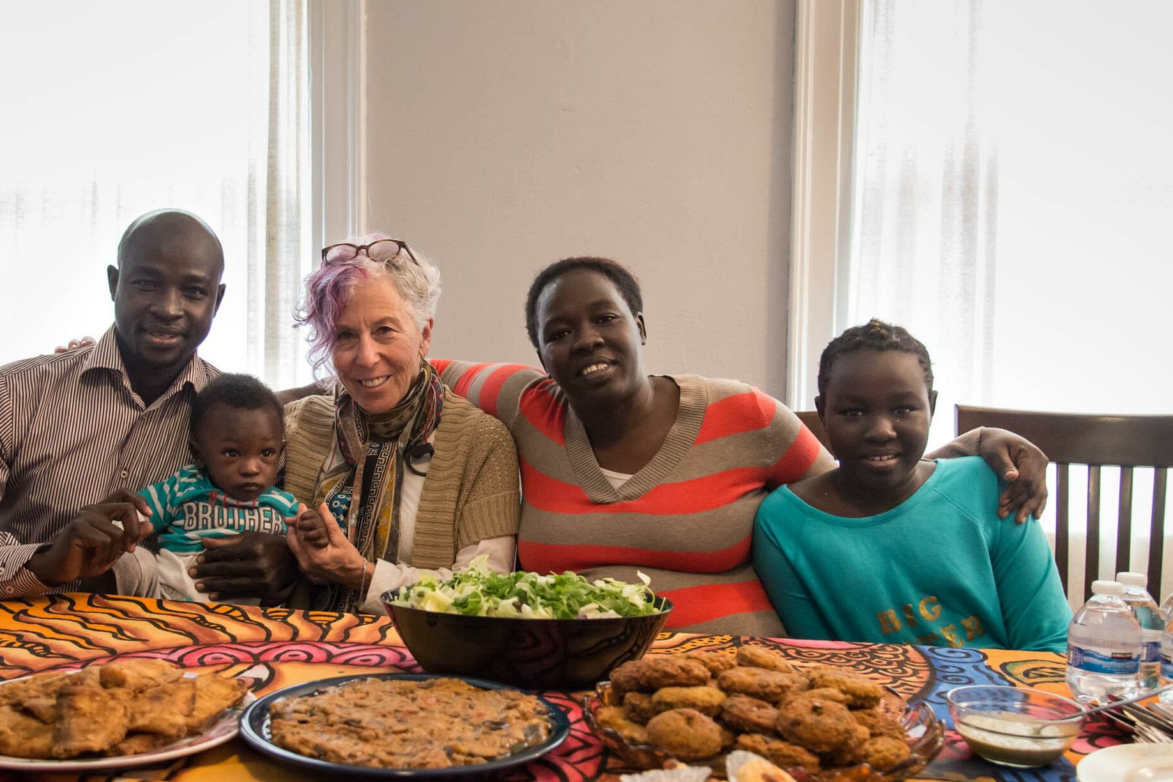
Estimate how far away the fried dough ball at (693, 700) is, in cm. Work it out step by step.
Opposite edges: (651, 697), (724, 701)
Real size ≈ 7.6 cm
Size in the image = √((724 - 651)² + (701 - 697)²) = 73 px
Focal length ≈ 920 px
Depth = focal length · real size / size in the image = 920 · 7.6 / 73 = 95.8 cm
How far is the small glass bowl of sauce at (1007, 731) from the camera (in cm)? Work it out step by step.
Opposite edges: (947, 704), (1085, 720)
Real size ≈ 15.1 cm
Size in the image = √((1085 - 947)² + (720 - 704)²) = 139 px
Depth = focal length · real size / size in the image = 920 · 15.1 / 139 = 99.9 cm
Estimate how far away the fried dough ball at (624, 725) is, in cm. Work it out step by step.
Opposite edges: (596, 709), (647, 738)
Real size ≈ 6.3 cm
Size in the image = √((647 - 596)² + (738 - 709)²) = 59 px
Depth = focal length · real size / size in the image = 920 · 6.3 / 59 = 98.2 cm
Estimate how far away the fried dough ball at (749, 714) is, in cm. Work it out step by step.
Opposite edges: (721, 710), (777, 719)
Real size ≈ 5.7 cm
Size in the image = √((777 - 721)² + (719 - 710)²) = 57 px
Depth = focal length · real size / size in the image = 920 · 5.7 / 57 = 92.0 cm
